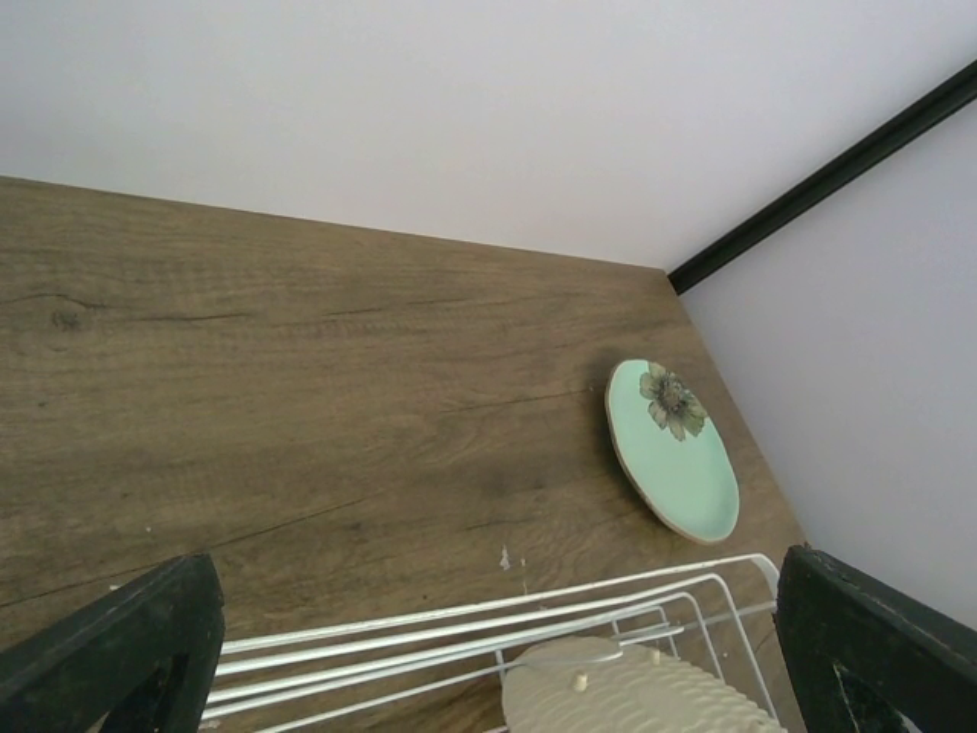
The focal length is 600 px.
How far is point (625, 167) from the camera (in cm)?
57.4
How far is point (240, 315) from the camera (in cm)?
38.0
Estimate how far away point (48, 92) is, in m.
0.298
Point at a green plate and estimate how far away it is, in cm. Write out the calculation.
Position in the image: (672, 452)
Edge pixels: (626, 361), (716, 541)
Size in pixels = √((716 − 626)² + (541 − 361)²) = 201 px
Actual size ≈ 19.6 cm
Distance = focal length × actual size / size in pixels = 600 × 19.6 / 201 = 58.5 cm
